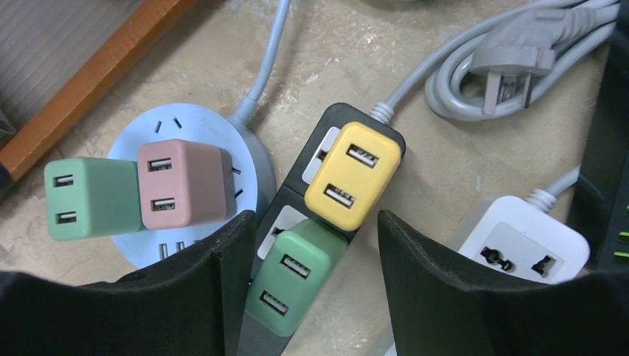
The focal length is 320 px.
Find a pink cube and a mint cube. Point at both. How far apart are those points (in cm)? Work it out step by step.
Pink cube: pixel (182, 184), depth ≈ 14.2 cm
Mint cube: pixel (89, 196), depth ≈ 15.3 cm
Offset in the image plane ≈ 5.0 cm
Depth offset = 15.3 − 14.2 = 1.1 cm
Straight-line distance = √(offset in the image plane² + depth offset²) = √(5.0² + 1.1²) = 5.1 cm
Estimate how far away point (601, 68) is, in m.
0.17
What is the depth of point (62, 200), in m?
0.15
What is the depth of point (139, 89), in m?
0.23
